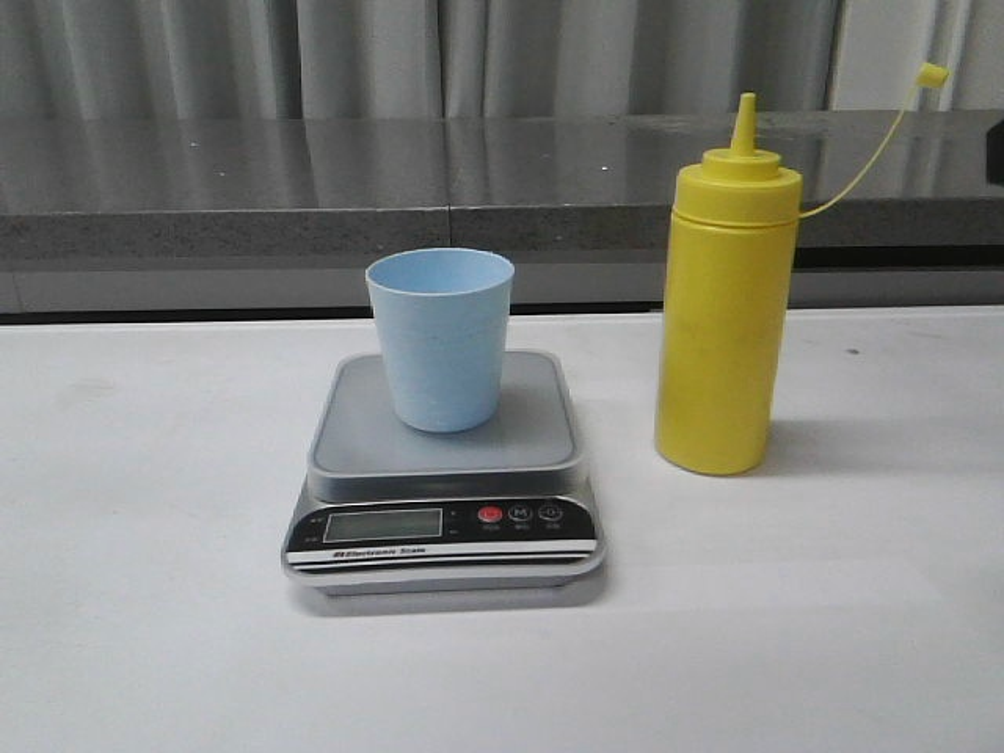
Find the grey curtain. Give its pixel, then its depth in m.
(61, 60), 1.264 m
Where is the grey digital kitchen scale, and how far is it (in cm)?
(389, 505), 37.7 cm
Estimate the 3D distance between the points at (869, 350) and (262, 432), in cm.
44.6
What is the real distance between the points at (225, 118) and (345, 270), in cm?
74.5
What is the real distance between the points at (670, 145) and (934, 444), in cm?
94.4
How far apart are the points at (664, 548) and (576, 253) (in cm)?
33.4
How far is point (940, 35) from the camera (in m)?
1.155
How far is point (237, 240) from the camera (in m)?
0.631
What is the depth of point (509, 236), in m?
0.637
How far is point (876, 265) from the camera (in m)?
0.694
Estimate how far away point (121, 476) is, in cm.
44.4
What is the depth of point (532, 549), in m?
0.347
